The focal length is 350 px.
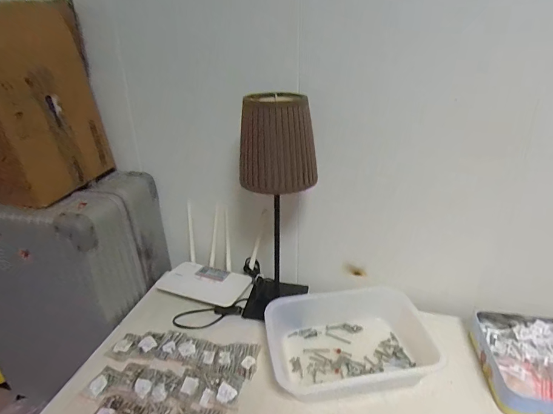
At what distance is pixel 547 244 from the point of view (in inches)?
27.04

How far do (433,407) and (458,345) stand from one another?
0.154 meters

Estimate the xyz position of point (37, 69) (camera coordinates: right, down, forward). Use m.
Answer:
(-0.423, -0.244, 0.614)

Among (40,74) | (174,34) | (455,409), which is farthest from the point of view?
(174,34)

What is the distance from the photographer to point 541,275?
2.276ft

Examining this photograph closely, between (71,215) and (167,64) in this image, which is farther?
(167,64)

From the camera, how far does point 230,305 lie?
73.5 centimetres

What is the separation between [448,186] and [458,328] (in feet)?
0.963

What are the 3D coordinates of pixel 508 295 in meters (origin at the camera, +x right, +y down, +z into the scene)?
(0.480, 0.182, 0.716)

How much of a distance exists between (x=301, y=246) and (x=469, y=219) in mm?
364

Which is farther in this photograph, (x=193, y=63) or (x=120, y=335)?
(x=193, y=63)

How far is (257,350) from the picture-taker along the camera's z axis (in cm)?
64.0

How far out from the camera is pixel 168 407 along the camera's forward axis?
1.791 feet

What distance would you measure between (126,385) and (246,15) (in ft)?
2.793

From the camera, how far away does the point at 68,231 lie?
2.110 feet

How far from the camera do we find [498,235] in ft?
2.354

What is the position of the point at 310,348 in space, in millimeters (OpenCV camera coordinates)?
(65, 268, 652)

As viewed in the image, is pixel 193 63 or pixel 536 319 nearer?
pixel 536 319

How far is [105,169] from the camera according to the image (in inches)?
30.38

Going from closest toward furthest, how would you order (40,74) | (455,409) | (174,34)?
(455,409) < (40,74) < (174,34)

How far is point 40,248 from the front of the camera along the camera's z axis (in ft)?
2.343

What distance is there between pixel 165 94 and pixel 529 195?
2.683ft

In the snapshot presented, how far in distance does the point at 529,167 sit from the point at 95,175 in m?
0.885
